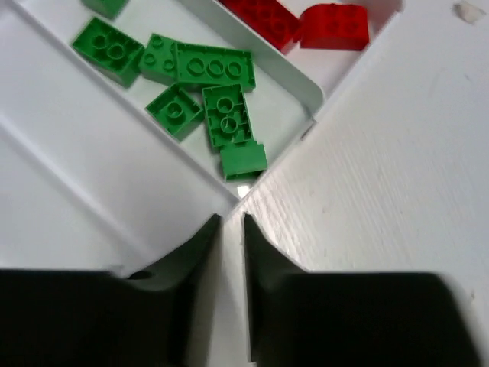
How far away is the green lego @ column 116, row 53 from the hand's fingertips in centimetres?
Approx. 17.6 cm.
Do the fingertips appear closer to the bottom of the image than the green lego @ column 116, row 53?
Yes.
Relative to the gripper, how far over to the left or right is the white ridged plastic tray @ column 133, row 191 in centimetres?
8.1 cm left.
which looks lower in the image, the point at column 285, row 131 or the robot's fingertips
The robot's fingertips.
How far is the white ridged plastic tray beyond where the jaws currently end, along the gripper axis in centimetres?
Approx. 6.3 cm.
